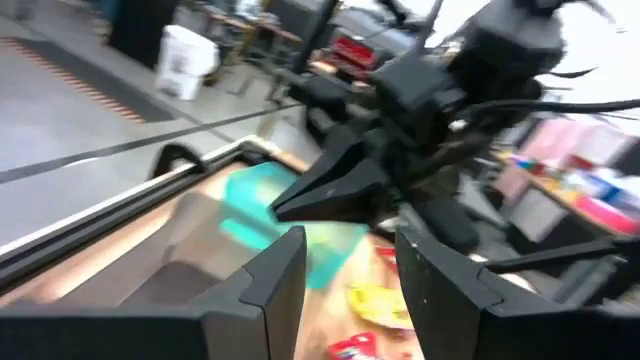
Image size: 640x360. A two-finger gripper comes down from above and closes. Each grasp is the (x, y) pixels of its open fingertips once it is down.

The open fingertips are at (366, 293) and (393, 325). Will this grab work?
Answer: No

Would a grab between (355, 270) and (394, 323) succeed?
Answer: No

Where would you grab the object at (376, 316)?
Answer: [[359, 281], [398, 338]]

